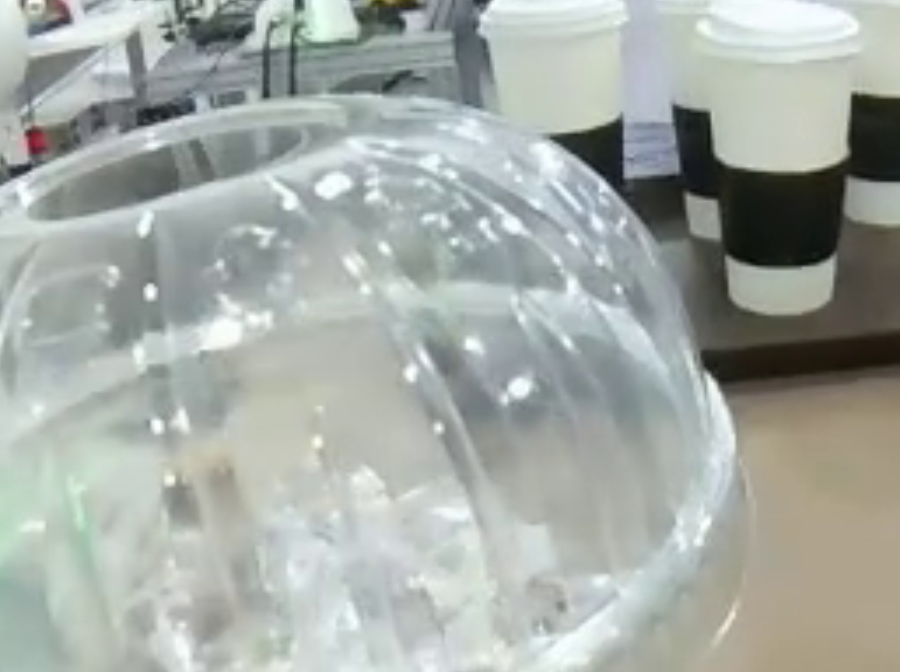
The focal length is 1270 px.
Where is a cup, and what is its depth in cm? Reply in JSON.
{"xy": [782, 57], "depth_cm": 61.3}
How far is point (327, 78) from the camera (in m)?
2.229
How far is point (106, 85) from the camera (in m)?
2.642
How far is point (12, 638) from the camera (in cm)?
8.8
